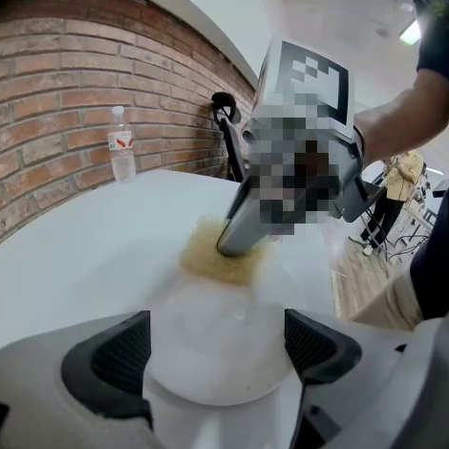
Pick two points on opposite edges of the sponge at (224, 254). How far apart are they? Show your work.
Actual size: about 8.0 cm
Edges: (190, 238), (258, 270)
Size in pixels = sqrt((258 - 190)^2 + (270 - 238)^2) = 75 px
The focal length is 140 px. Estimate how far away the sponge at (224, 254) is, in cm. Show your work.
Depth = focal length * actual size / size in pixels = 140 * 8.0 / 75 = 14.9 cm
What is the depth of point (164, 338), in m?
0.096
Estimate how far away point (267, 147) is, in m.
0.124
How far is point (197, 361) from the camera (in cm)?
8.5
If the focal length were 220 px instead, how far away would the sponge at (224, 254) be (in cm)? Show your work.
Depth = focal length * actual size / size in pixels = 220 * 8.0 / 75 = 23.5 cm
